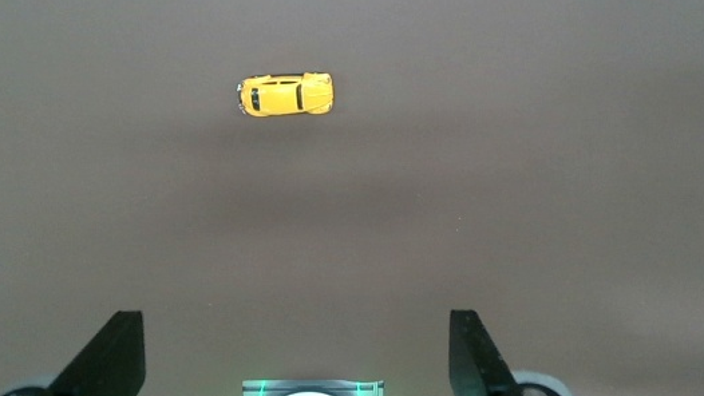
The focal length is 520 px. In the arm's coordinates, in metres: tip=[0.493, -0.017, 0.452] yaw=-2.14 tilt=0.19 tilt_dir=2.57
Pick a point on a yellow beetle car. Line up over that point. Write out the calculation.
Yellow beetle car: pixel (271, 95)
Where the gripper would land: (321, 68)
Offset right in the image ≈ -0.057 m
Offset up in the image ≈ -0.024 m
Image right, in the arm's axes = (cos(yaw), sin(yaw)) = (cos(-2.14), sin(-2.14)) = (-0.539, -0.842)
Image up, in the arm's axes = (-sin(yaw), cos(yaw)) = (0.842, -0.539)
Move = offset right · image right + offset up · image up = -0.057 · (-0.539, -0.842) + (-0.024) · (0.842, -0.539) = (0.011, 0.061) m
Goal = tip + move = (0.493, -0.017) + (0.011, 0.061) = (0.504, 0.044) m
Length of the move = √(0.011² + 0.061²) = 0.062 m
Lined up before the move (within 0.02 m)? 0.062 ≥ 0.02, so no
